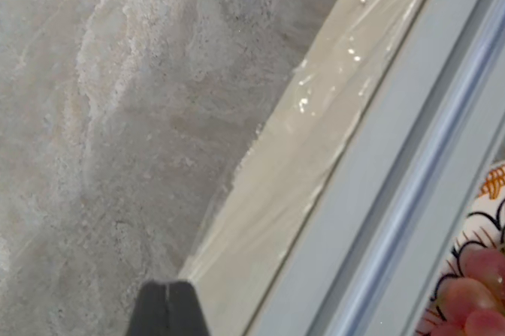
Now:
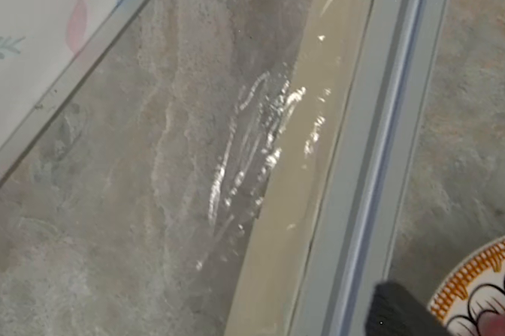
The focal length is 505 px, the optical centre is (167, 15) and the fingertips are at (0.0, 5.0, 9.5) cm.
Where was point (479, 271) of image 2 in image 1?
[478, 197]
